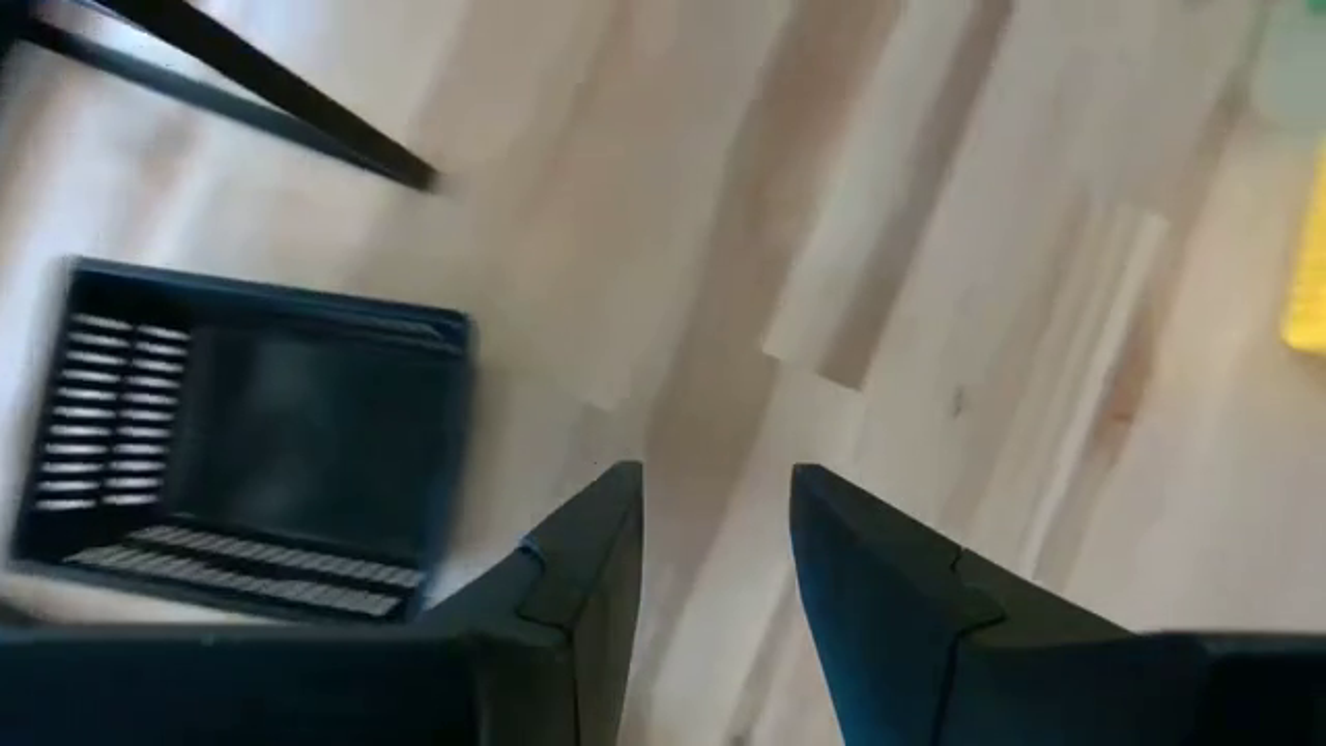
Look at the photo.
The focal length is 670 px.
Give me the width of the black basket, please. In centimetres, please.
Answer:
15.0
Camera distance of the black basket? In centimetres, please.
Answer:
28.7
